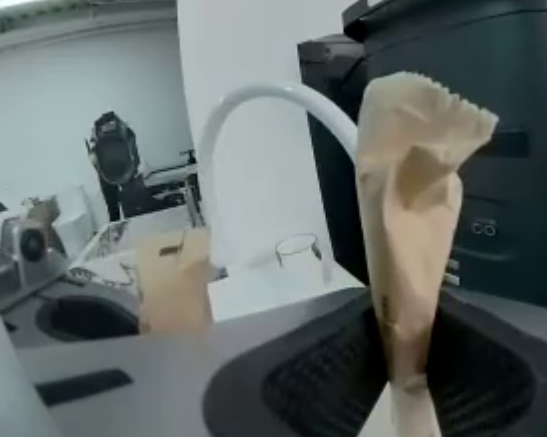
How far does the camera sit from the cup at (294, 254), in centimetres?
54.7 cm

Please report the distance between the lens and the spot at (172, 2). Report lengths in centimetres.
325.4 cm

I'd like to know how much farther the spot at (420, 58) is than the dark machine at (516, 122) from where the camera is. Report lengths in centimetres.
12.7 cm

